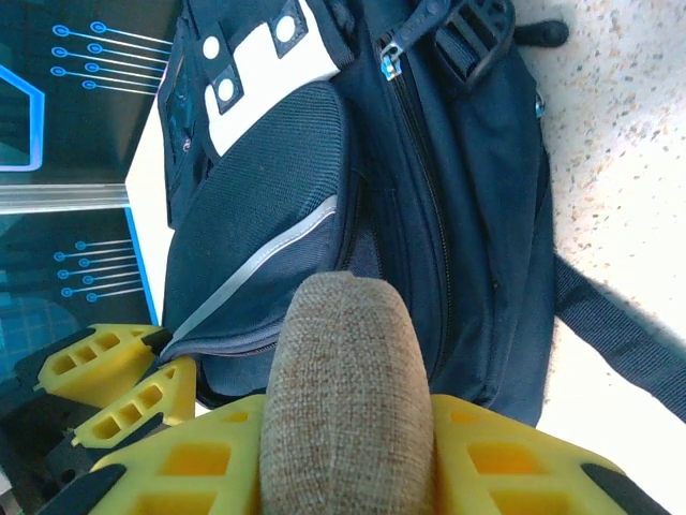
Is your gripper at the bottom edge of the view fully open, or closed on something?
Closed on a grey object
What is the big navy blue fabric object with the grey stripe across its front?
A backpack
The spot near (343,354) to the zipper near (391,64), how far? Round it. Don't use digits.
seventeen centimetres
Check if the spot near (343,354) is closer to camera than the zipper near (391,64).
yes
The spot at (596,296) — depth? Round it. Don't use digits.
twenty centimetres
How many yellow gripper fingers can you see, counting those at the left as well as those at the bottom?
There are four yellow gripper fingers in view.
